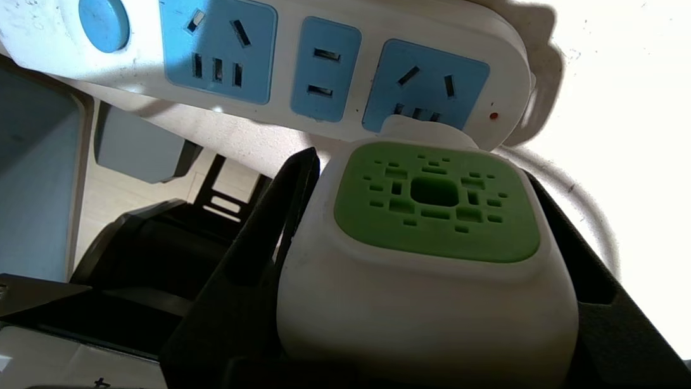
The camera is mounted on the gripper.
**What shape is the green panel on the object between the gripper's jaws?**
It is roughly a rectangle with rounded corners.

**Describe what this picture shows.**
A black gripper holds a white rounded object with a green patterned top next to a white power strip with blue socket panels, with a dark chair-like object in the background.

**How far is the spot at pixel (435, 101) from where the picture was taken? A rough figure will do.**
roughly 0.15 m

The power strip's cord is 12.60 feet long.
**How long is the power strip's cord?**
The power strip's cord is 12.60 feet long.

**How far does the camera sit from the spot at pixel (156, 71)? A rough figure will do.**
roughly 0.16 m

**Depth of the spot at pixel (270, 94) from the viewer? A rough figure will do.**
roughly 0.16 m

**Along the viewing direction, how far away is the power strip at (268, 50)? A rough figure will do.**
roughly 0.15 m

